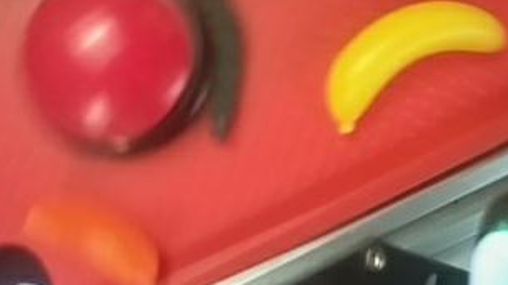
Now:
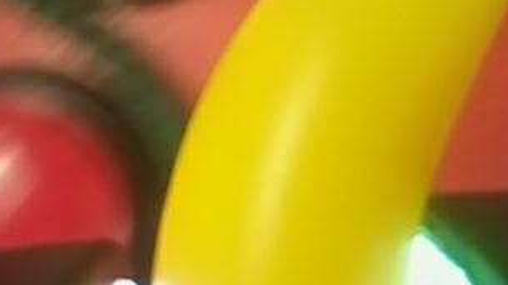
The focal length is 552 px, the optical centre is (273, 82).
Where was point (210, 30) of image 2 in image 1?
out of view
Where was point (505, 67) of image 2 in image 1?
out of view
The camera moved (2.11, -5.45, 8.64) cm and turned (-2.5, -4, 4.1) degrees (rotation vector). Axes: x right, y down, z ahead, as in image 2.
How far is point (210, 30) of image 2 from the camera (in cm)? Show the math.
Match in image 1: out of view, so can't triangulate
Depth by eye: about 17.0 cm
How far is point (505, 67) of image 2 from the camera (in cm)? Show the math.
Match in image 1: out of view, so can't triangulate
Depth by eye: about 16.8 cm
